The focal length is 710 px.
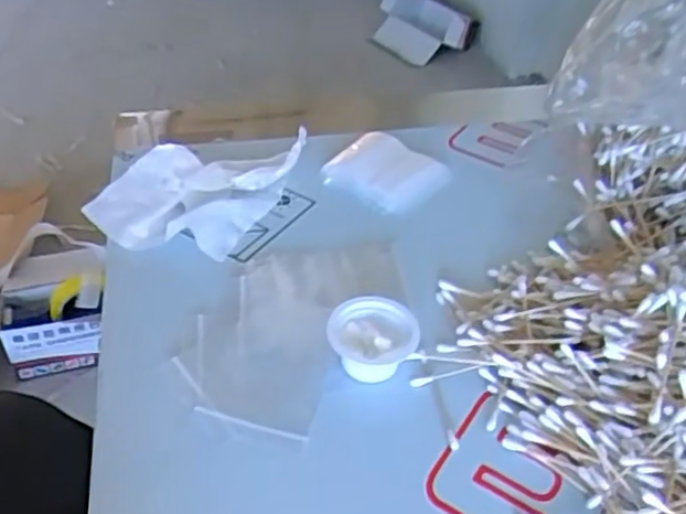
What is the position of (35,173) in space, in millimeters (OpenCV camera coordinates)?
(-601, -163, 1399)

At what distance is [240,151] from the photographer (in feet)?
1.993

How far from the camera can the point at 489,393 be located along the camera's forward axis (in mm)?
429

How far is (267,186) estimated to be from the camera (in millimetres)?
565

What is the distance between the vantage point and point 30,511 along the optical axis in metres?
0.377

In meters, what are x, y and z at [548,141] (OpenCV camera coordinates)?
(0.167, -0.094, 0.581)

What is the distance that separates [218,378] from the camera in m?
0.428

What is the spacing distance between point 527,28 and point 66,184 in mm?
1081

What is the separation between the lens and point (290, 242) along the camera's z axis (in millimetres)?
528

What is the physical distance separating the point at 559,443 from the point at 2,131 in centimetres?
140.8

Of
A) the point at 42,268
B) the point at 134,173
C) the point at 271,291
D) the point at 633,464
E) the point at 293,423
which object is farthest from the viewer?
the point at 42,268

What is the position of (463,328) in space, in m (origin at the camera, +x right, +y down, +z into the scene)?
(0.077, 0.045, 0.456)

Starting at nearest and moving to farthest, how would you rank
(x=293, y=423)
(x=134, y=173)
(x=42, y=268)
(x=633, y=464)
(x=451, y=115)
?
(x=633, y=464), (x=293, y=423), (x=134, y=173), (x=451, y=115), (x=42, y=268)

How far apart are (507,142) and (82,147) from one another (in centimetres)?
106.0

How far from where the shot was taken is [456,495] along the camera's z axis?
38.3 centimetres

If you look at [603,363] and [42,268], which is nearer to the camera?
[603,363]

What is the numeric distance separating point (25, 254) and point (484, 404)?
2.848 feet

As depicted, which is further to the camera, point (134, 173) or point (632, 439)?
point (134, 173)

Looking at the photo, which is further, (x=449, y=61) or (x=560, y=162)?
(x=449, y=61)

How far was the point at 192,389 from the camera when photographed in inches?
16.60

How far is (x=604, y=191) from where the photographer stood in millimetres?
517

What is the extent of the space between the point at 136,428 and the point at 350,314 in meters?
0.141

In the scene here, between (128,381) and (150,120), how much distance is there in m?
0.305
